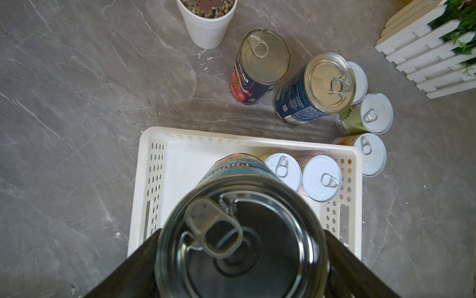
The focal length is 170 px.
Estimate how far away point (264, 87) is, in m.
0.237
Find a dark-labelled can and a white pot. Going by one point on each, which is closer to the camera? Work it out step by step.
Dark-labelled can: at (263, 57), depth ≈ 22.8 cm
White pot: at (207, 30), depth ≈ 25.6 cm
Depths: 22.8 < 25.6
Closer to the camera: dark-labelled can
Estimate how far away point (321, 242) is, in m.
0.069
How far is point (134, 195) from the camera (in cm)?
20.9
